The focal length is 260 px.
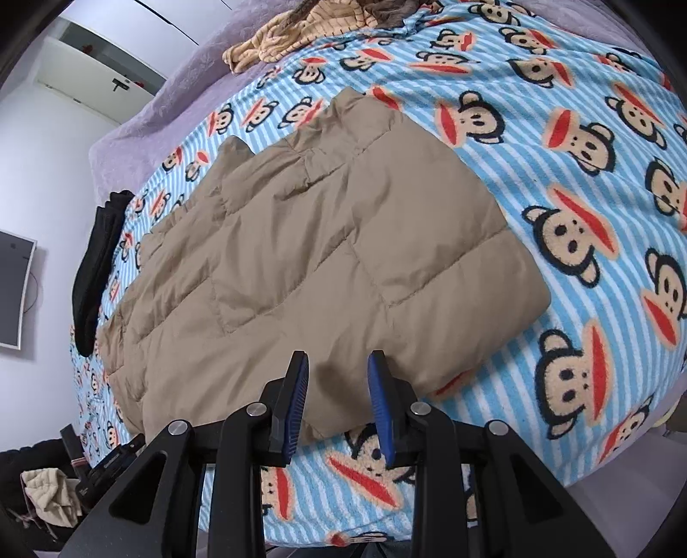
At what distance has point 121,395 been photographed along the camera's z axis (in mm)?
251

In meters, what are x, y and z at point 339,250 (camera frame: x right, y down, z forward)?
(0.001, -0.028, 0.177)

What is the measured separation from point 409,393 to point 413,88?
1.055 feet

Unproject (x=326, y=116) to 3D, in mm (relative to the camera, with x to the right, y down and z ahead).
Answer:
(-12, -179, 227)

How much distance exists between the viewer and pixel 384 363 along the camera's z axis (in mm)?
117

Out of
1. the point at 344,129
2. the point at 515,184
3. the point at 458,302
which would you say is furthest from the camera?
the point at 344,129

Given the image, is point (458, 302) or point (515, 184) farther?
point (515, 184)

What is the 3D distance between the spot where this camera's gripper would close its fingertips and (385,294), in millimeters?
52

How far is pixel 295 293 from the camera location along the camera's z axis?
0.188 m

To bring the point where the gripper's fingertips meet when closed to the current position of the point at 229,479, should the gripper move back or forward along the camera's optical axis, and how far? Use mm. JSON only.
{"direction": "back", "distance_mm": 80}

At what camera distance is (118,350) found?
32.2 centimetres

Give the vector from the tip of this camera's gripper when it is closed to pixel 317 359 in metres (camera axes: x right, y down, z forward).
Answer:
(-0.014, 0.005, 0.034)

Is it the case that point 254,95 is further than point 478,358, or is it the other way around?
point 254,95

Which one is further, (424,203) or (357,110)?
(357,110)

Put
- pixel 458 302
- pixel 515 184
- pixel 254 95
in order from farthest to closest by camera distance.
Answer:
pixel 254 95 > pixel 515 184 > pixel 458 302

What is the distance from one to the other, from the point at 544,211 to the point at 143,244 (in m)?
0.526

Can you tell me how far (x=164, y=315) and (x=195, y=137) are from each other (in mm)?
480

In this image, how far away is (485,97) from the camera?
0.187 metres

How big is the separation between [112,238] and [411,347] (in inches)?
31.47

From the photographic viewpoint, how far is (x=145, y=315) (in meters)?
0.252

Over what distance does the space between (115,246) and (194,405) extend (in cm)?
65.2

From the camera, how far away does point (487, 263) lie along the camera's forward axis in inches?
5.44

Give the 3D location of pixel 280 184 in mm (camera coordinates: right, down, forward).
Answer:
(-49, -92, 211)

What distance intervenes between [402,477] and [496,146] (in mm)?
298

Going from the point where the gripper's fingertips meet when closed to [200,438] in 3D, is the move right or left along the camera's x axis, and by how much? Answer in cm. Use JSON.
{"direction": "left", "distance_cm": 4.5}

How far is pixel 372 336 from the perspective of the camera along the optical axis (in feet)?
0.502

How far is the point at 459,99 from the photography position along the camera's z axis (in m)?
0.208
